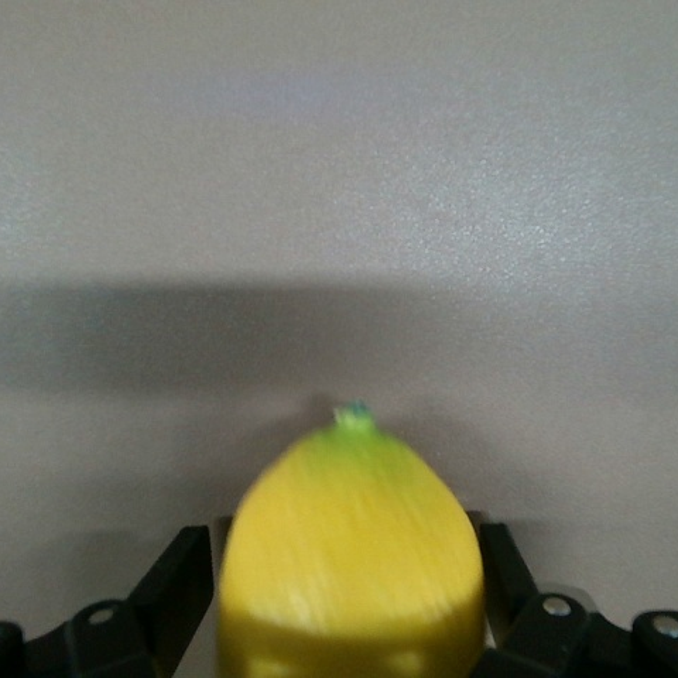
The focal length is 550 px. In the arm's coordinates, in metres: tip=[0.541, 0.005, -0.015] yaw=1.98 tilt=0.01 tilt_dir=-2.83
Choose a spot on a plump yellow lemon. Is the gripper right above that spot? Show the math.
Plump yellow lemon: at (352, 578)
Spot straight below the gripper: (345, 540)
Error right in the picture ≈ 0.004 m
Error up in the picture ≈ 0.018 m (measured parallel to the ground, though from here the point appears below the landing spot)
Picture right, in the arm's axes = (cos(yaw), sin(yaw)) = (cos(1.98), sin(1.98)) = (-0.398, 0.917)
Picture up, in the arm's axes = (-sin(yaw), cos(yaw)) = (-0.917, -0.398)
Move = error right · picture right + error up · picture up = 0.004 · (-0.398, 0.917) + 0.018 · (-0.917, -0.398) = (-0.018, -0.003) m
New position = tip + move = (0.541, 0.005) + (-0.018, -0.003) = (0.523, 0.002) m
Distance to move = √((-0.018)² + (-0.003)²) = 0.018 m
Lined up (within 0.02 m)? 0.018 < 0.02, so yes
